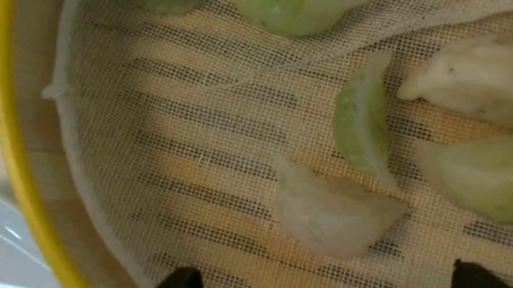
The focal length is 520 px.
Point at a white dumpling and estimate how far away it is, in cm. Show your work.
Pixel: (488, 78)
Endpoints: (481, 119), (505, 34)
Size in pixels = sqrt((505 - 481)^2 + (119 - 34)^2) = 88 px
Real size: about 3.2 cm
Depth = focal length * real size / size in pixels = 520 * 3.2 / 88 = 18.9 cm
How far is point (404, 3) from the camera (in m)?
0.192
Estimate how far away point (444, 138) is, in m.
0.188
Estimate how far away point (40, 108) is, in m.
0.174
